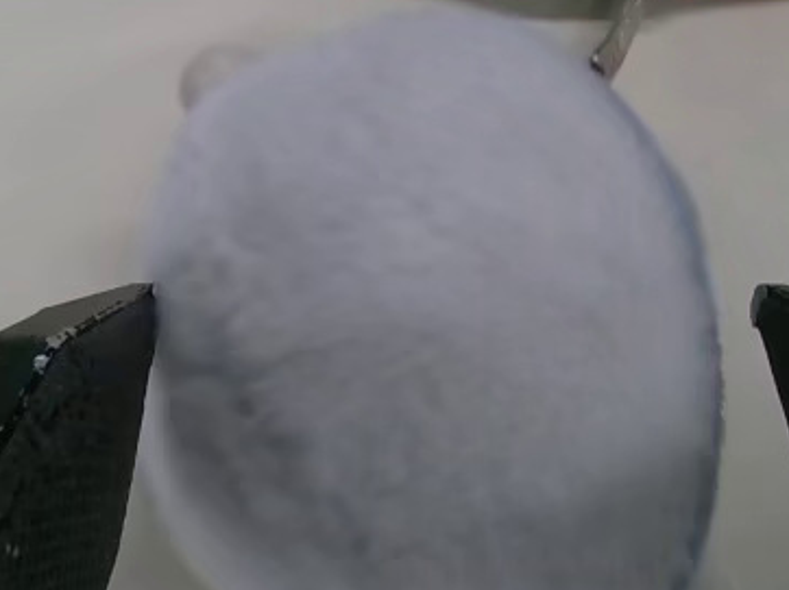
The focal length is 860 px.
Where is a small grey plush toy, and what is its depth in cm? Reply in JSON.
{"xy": [430, 451], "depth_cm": 8.1}
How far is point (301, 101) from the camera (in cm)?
9.9
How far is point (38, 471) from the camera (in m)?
0.067
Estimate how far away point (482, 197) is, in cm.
8.8
